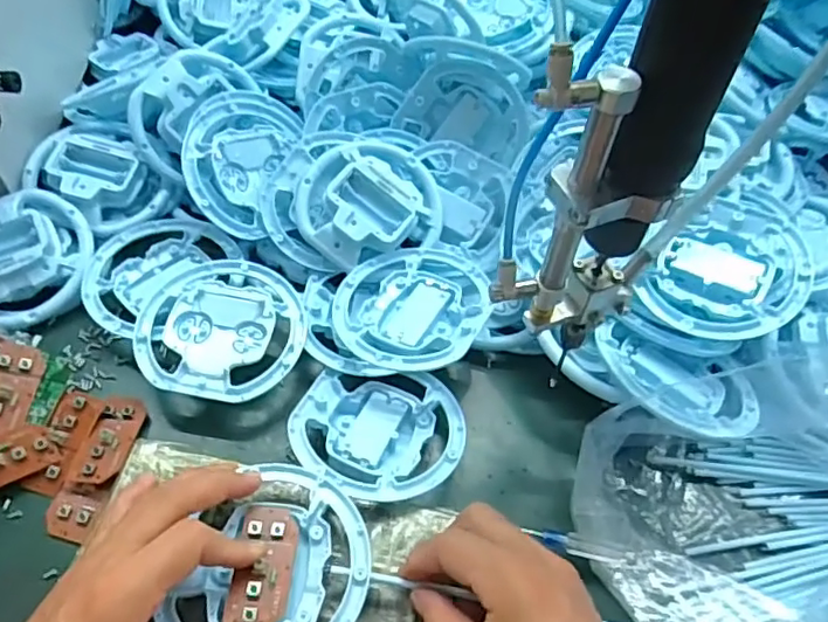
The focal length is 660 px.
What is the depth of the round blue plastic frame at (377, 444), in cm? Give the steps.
Edges: (287, 435), (466, 435)
Real size ≈ 10.9 cm
Apparent size = 466 - 287 = 179 px
Depth = focal length × real size / apparent size = 660 × 10.9 / 179 = 40.2 cm
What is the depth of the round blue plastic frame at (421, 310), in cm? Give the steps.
Edges: (331, 307), (492, 307)
Real size ≈ 10.8 cm
Apparent size = 492 - 331 = 161 px
Depth = focal length × real size / apparent size = 660 × 10.8 / 161 = 44.3 cm
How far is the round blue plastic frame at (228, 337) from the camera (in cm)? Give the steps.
Edges: (133, 331), (307, 331)
Real size ≈ 11.4 cm
Apparent size = 307 - 133 = 174 px
Depth = focal length × real size / apparent size = 660 × 11.4 / 174 = 43.2 cm
